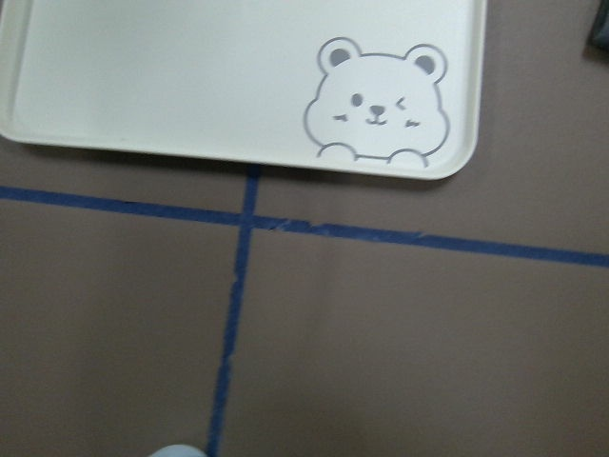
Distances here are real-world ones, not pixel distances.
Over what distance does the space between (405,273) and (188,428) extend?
19.9cm

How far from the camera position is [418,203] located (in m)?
0.340

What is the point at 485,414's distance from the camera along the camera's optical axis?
1.062 ft

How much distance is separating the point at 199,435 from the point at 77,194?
20.7 centimetres

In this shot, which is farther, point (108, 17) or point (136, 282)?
point (108, 17)

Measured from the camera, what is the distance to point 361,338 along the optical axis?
330 millimetres

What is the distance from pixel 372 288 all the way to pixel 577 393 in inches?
6.65

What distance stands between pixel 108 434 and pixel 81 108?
0.828 feet

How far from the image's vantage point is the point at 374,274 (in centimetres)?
33.5

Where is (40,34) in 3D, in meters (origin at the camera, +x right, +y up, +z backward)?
(-0.217, 0.157, -0.358)

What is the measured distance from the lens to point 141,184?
0.345 metres

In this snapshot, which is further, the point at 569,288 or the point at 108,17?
the point at 108,17

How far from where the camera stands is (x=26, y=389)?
1.083 feet

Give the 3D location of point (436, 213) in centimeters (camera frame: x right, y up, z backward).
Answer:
(10.1, 1.0, -33.9)

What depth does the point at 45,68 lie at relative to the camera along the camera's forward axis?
1.165ft

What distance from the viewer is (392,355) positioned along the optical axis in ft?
1.079

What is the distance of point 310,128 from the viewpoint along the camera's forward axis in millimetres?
346

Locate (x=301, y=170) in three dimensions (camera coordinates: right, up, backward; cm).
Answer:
(-0.4, 4.4, -34.4)

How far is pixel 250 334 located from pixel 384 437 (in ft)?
0.407

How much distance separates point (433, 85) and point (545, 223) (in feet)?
0.452

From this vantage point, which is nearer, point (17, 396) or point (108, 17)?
point (17, 396)
